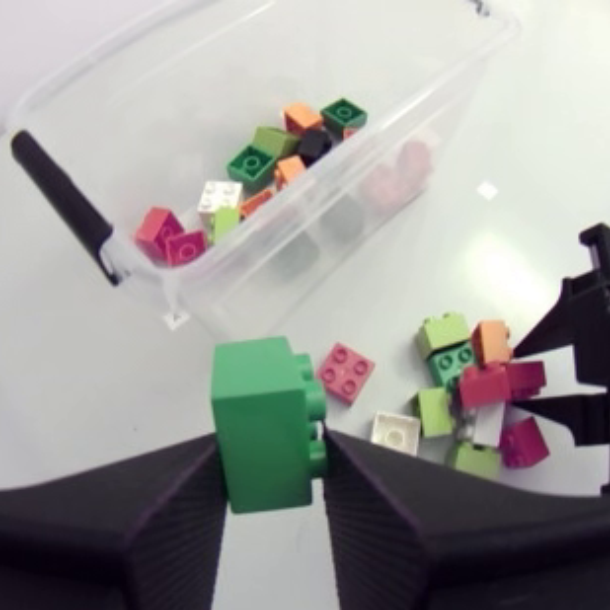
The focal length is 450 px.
> How long is the brick please?
4.3 cm
